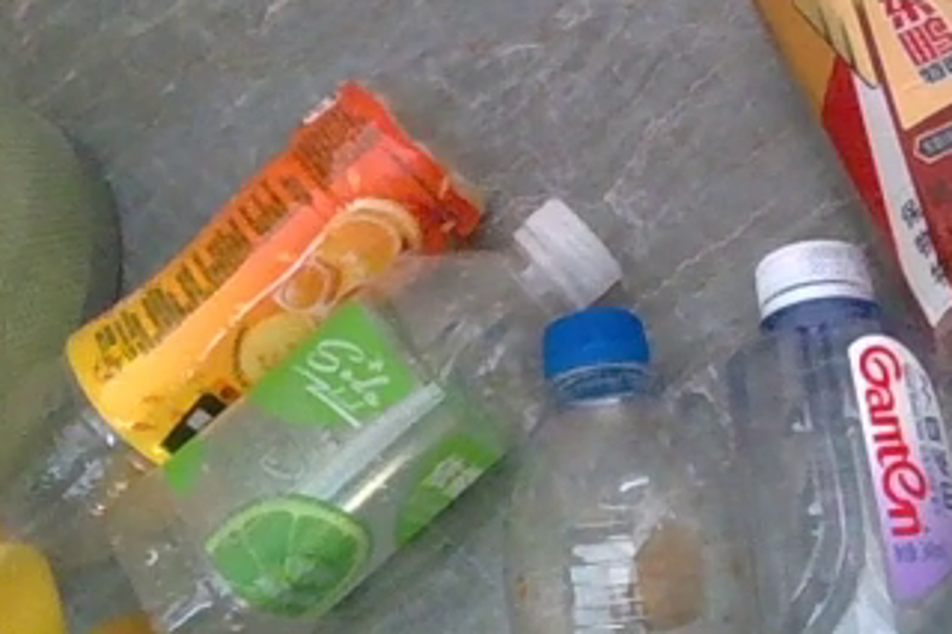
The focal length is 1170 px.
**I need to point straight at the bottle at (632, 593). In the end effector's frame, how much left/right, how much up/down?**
left: 1mm; down: 144mm

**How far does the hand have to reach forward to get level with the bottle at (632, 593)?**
139mm

